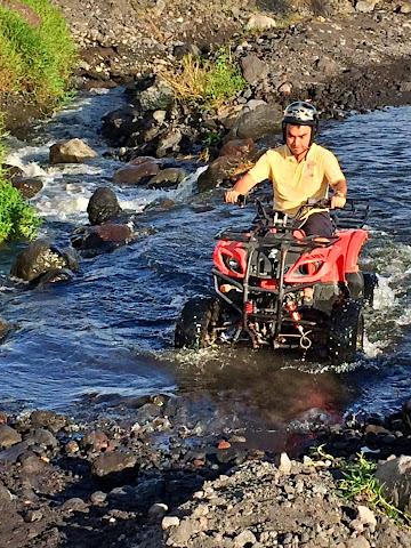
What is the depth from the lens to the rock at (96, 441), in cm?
630.5
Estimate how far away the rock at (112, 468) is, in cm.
593.8
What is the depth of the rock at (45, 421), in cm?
663.7
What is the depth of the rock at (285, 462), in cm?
532.4
